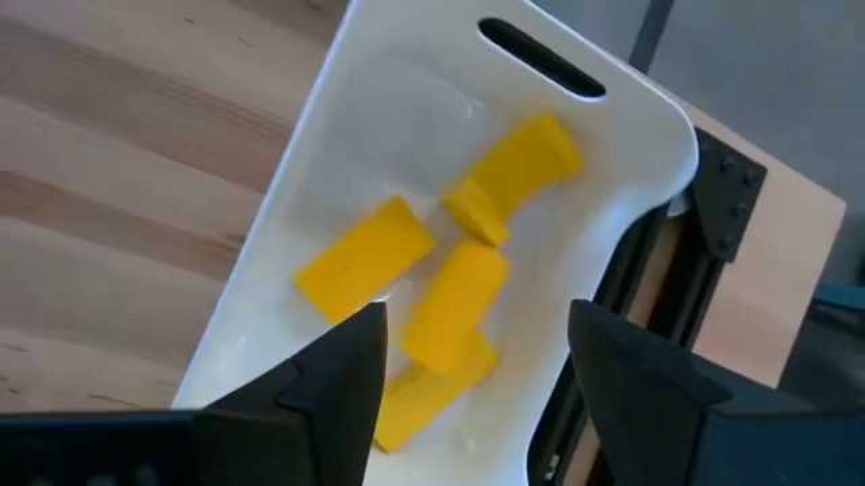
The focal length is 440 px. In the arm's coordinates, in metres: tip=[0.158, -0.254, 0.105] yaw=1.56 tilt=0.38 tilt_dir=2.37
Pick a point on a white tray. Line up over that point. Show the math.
White tray: pixel (422, 92)
Going straight down, the gripper lands at: (405, 265)
Error right in the image ~ 0.010 m
Error up in the image ~ 0.083 m
Image right, in the arm's axes = (cos(yaw), sin(yaw)) = (cos(1.56), sin(1.56)) = (0.011, 1.000)
Image up, in the arm's axes = (-sin(yaw), cos(yaw)) = (-1.000, 0.011)
Move = error right * image right + error up * image up = 0.010 * (0.011, 1.000) + 0.083 * (-1.000, 0.011) = (-0.083, 0.011) m
Target = tip + move = (0.158, -0.254) + (-0.083, 0.011) = (0.075, -0.243) m
Length of the move = sqrt((-0.083)**2 + 0.011**2) = 0.084 m
Lined up to begin with (within 0.02 m)? 0.084 >= 0.02, so no
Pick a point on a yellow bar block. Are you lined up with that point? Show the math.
Yellow bar block: pixel (388, 240)
Going straight down, the gripper lands at: (405, 265)
Error right in the image ~ -0.008 m
Error up in the image ~ 0.012 m
Image right, in the arm's axes = (cos(yaw), sin(yaw)) = (cos(1.56), sin(1.56)) = (0.011, 1.000)
Image up, in the arm's axes = (-sin(yaw), cos(yaw)) = (-1.000, 0.011)
Move = error right * image right + error up * image up = -0.008 * (0.011, 1.000) + 0.012 * (-1.000, 0.011) = (-0.012, -0.008) m
Target = tip + move = (0.158, -0.254) + (-0.012, -0.008) = (0.146, -0.262) m
Length of the move = sqrt((-0.012)**2 + (-0.008)**2) = 0.014 m
Lined up (within 0.02 m)? 0.014 < 0.02, so yes
